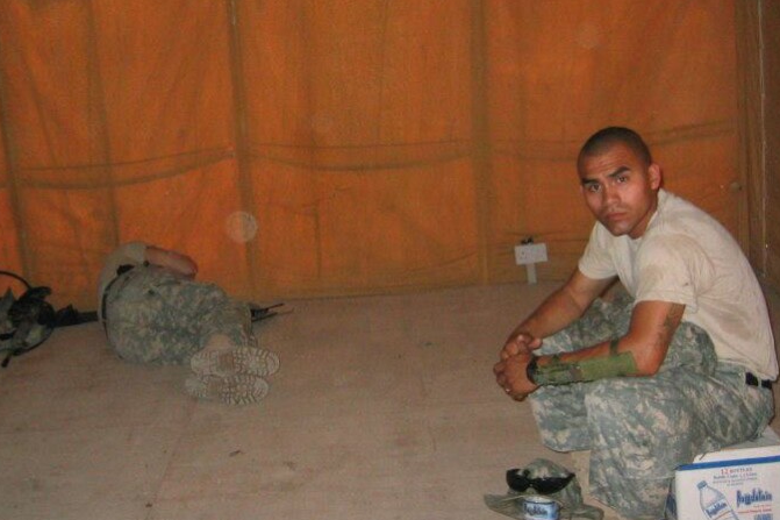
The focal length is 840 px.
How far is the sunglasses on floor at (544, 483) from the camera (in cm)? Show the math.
Edge pixels: (505, 472), (574, 478)
Actual span ≈ 19.8 cm
Span in the image = √((574 − 505)² + (478 − 472)²) = 69 px
Depth = focal length × actual span / span in the image = 840 × 19.8 / 69 = 241.0 cm
